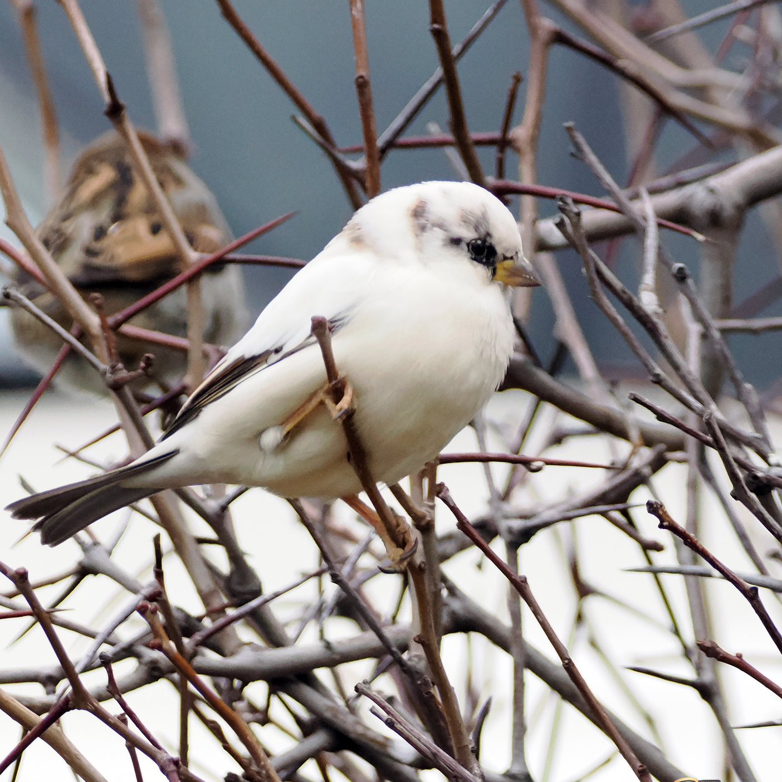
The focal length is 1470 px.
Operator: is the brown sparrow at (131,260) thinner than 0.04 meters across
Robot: No.
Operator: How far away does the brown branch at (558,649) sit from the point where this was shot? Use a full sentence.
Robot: The brown branch at (558,649) is at a depth of 0.271 meters.
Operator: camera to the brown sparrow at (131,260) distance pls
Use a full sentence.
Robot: The camera sees the brown sparrow at (131,260) at a depth of 0.446 meters.
